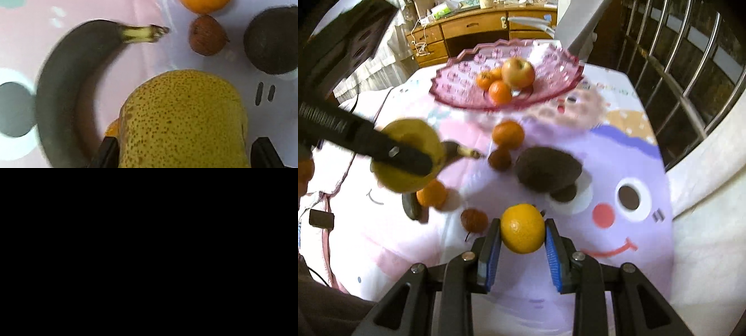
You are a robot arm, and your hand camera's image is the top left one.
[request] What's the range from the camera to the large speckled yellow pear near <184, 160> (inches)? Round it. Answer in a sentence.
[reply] The large speckled yellow pear near <184, 160> lies at roughly 3 in from the camera.
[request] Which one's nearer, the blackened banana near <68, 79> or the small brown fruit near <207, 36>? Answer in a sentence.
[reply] Comparing the blackened banana near <68, 79> and the small brown fruit near <207, 36>, the smaller distance from the camera belongs to the blackened banana.
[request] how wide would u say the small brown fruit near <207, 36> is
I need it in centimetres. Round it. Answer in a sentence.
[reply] The width across the small brown fruit near <207, 36> works out to 3 cm.
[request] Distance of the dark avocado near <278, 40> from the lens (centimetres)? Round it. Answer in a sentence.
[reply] The dark avocado near <278, 40> sits 20 cm from the camera.
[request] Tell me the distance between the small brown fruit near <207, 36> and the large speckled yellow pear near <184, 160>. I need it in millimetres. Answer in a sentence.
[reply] The straight-line distance between the small brown fruit near <207, 36> and the large speckled yellow pear near <184, 160> is 137 mm.
